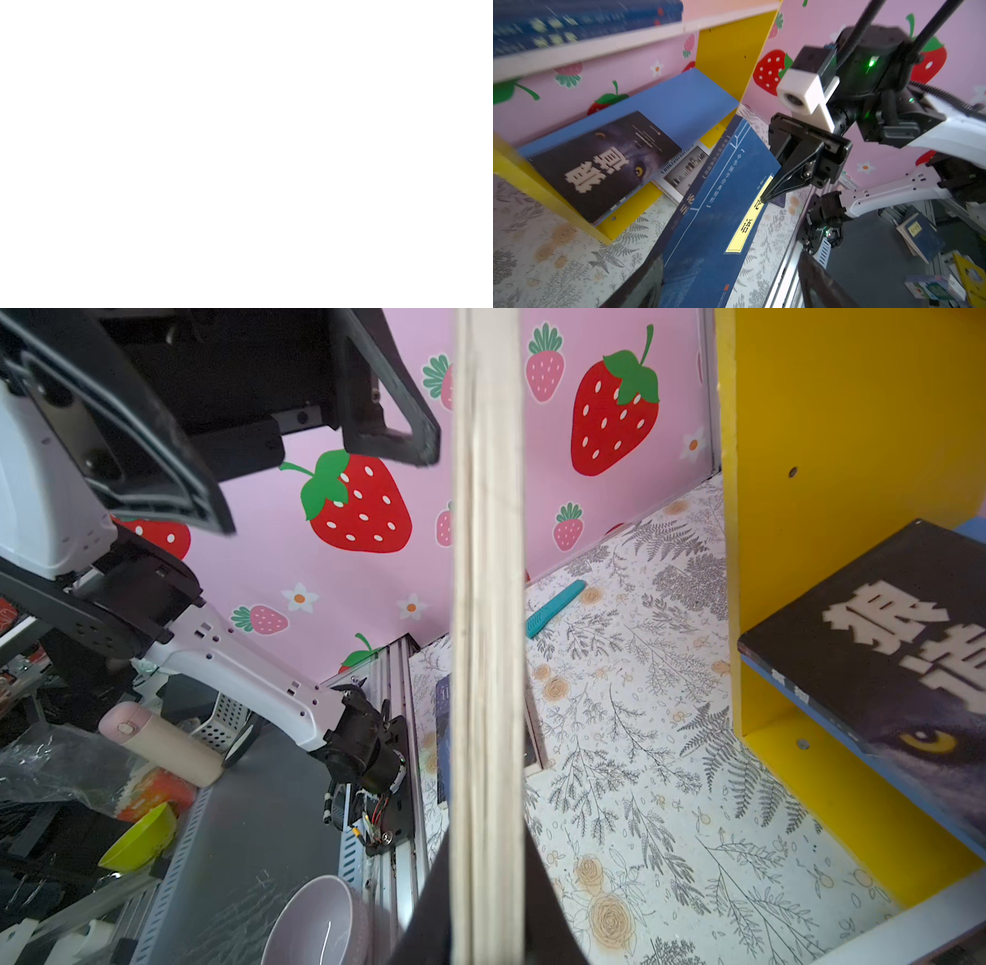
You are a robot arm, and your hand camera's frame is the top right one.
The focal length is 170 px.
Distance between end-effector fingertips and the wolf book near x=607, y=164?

348 millimetres

